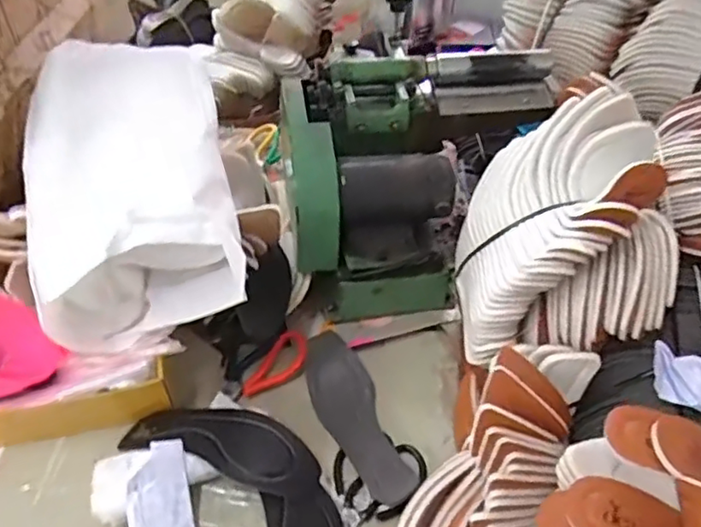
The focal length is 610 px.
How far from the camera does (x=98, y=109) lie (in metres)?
0.667

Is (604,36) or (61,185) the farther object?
(604,36)

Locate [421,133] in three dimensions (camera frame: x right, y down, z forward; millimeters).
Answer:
(99, -182, 849)

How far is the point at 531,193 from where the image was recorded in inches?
26.83

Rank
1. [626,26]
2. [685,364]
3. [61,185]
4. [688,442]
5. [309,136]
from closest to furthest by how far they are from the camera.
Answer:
1. [688,442]
2. [685,364]
3. [61,185]
4. [309,136]
5. [626,26]

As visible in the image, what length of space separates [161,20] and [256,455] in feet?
4.426

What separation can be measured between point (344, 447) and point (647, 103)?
0.625 meters

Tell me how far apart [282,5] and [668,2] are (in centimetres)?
104.2

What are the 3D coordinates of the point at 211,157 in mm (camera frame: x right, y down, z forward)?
(-149, -113, 650)

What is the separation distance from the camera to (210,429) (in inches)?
26.36

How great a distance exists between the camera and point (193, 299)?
64.3cm

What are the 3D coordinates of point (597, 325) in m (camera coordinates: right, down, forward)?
(0.244, 0.061, 0.598)

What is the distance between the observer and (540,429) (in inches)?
21.21

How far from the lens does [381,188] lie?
0.752 m

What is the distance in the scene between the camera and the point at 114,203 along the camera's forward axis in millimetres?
596

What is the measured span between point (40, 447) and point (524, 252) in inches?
23.63

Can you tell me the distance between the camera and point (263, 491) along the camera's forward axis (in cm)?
62.9

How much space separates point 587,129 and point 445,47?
1.519m

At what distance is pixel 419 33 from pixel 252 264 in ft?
5.422

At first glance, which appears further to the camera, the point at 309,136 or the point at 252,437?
the point at 309,136

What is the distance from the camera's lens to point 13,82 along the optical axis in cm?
69.2

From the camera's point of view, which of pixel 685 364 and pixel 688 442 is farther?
pixel 685 364

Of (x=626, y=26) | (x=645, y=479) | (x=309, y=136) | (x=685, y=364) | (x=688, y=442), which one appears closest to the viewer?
(x=688, y=442)
